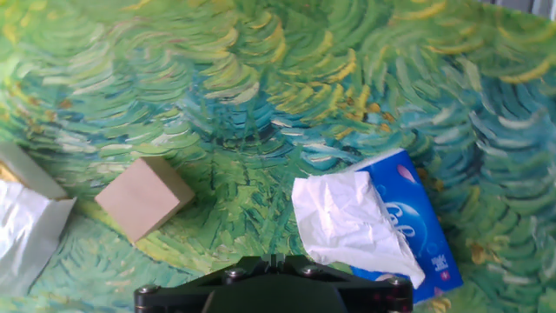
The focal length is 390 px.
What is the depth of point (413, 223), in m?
0.379
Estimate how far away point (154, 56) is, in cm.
43.7
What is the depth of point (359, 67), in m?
0.428
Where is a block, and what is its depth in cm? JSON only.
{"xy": [148, 194], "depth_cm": 37.8}
